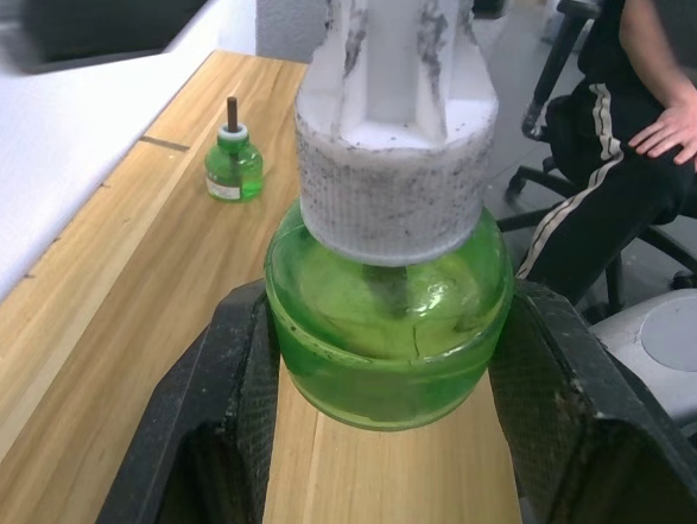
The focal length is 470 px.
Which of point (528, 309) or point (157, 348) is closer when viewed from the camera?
point (528, 309)

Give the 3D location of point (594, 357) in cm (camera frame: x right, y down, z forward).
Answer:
(3.4, 1.3, 6.5)

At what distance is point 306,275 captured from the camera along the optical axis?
69mm

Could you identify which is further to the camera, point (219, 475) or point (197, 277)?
point (197, 277)

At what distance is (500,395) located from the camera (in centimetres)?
8.5

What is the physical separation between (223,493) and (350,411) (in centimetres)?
2.4

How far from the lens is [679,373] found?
31.3 centimetres

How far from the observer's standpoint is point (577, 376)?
2.46 inches

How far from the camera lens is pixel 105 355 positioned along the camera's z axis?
0.803ft

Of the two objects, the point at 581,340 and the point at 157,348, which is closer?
the point at 581,340

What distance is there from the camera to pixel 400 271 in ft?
0.209

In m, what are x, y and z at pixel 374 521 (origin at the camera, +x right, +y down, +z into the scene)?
(0.011, 0.111, 0.202)

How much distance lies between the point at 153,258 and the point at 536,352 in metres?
0.279

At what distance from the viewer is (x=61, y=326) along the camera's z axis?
25.6 cm

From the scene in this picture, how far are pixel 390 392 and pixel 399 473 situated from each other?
0.165 metres

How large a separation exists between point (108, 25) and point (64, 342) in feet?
0.760

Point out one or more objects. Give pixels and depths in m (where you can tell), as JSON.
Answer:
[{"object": "green liquid bottle", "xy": [386, 328], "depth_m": 0.066}, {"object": "seated person", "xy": [645, 113]}]

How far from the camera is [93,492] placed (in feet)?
0.644
